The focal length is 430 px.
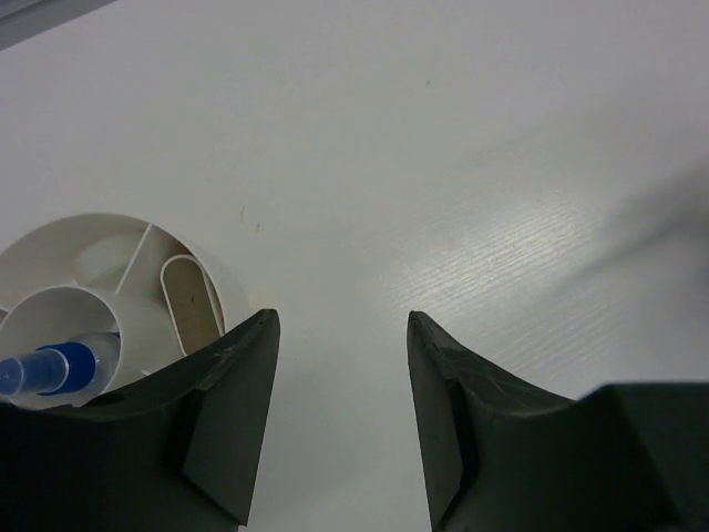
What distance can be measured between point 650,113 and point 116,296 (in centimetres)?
39.5

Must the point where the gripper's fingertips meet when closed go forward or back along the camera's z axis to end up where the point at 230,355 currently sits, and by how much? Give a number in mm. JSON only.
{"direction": "back", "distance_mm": 48}

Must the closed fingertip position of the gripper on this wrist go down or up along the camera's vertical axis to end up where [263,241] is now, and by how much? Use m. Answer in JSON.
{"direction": "up", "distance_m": 0.039}

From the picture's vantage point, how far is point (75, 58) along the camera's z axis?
1.113ft

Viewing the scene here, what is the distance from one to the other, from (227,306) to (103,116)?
216 millimetres

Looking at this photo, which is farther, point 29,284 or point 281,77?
point 281,77

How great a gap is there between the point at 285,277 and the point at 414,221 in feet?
0.344

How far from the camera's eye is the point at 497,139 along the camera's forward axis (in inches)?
13.10

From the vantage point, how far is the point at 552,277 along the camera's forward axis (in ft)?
1.046

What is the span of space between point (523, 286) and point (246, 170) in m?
0.225

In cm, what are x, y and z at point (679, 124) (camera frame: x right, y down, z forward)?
(25.2, -11.5, 33.5)

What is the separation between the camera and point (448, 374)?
88mm

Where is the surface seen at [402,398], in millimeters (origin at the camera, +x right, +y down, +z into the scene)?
(32, 90, 308)

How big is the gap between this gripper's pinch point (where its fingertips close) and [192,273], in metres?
0.131

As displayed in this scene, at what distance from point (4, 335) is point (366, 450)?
0.221m

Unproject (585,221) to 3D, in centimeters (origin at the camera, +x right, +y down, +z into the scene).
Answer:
(17.2, -3.8, 32.4)

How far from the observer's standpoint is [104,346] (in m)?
0.202

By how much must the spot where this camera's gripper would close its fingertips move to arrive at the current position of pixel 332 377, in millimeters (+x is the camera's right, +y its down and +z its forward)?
(-12, 59, 160)

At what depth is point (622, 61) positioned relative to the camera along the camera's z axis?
1.121 ft

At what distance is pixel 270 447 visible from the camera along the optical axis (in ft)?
0.996

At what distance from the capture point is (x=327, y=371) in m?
0.310

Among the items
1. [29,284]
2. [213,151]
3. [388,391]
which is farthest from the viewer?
[213,151]

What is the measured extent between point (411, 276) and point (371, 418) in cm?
10.5

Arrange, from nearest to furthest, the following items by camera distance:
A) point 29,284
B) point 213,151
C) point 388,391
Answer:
point 29,284 < point 388,391 < point 213,151

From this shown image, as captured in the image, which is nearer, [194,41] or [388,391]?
[388,391]

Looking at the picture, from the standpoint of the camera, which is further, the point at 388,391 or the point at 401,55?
the point at 401,55

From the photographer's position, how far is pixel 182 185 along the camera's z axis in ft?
1.073
